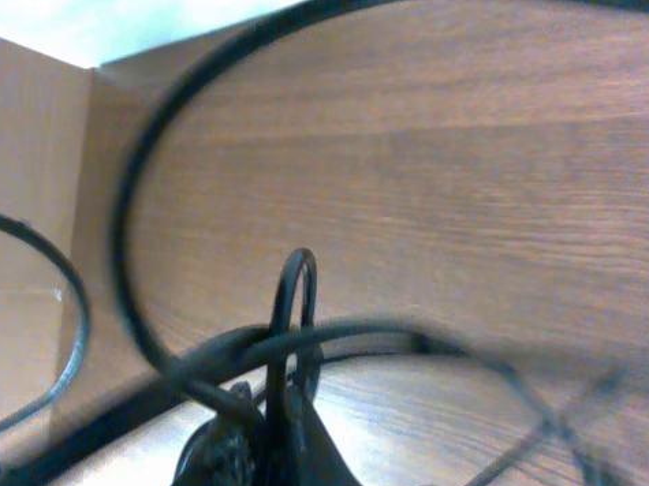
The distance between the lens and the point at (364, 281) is 17.1 in.
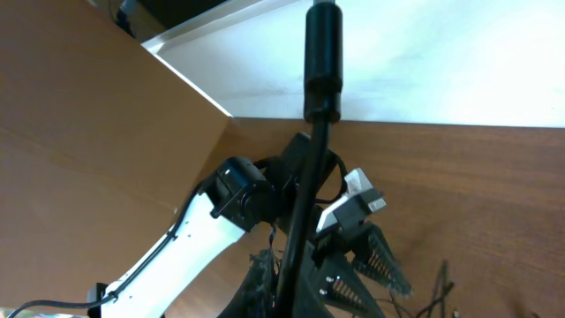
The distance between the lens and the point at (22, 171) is 29.7 in.
